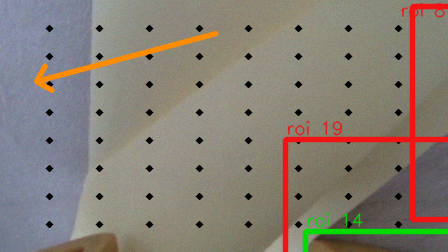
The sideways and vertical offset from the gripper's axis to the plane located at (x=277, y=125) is 1.2 cm to the right and 3.5 cm up.
